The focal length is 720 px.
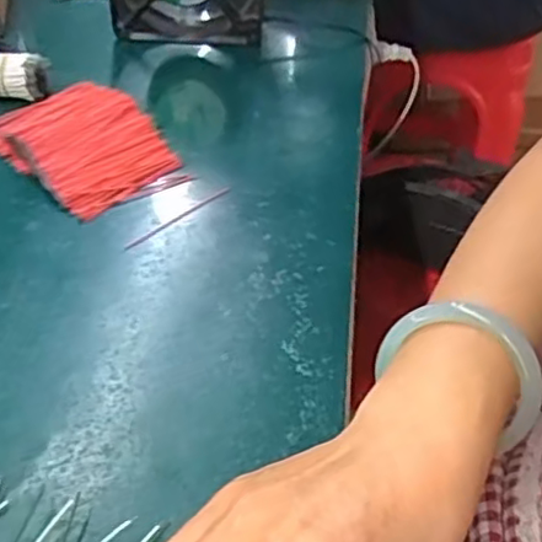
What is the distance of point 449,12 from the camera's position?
123.1cm

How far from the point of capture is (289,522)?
0.704 ft

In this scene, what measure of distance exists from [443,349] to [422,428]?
1.88 inches

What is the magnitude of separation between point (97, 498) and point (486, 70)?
1155mm

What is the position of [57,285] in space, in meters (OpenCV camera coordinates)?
(-0.121, 0.010, 0.401)

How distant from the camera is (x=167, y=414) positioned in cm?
33.6

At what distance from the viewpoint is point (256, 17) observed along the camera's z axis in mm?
608

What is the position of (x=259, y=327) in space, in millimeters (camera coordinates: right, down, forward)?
(-7, 32, 382)

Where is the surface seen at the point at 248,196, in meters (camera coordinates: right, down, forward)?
(-0.015, -0.043, 0.466)

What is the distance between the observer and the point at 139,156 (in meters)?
0.483

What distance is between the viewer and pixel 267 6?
617 millimetres

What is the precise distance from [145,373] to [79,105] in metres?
0.235

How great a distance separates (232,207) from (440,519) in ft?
0.878

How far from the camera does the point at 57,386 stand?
34.4 cm

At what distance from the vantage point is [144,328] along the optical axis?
379mm

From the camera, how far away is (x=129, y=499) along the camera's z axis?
0.297m

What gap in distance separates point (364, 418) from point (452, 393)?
0.033m

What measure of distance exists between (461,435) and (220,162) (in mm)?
293
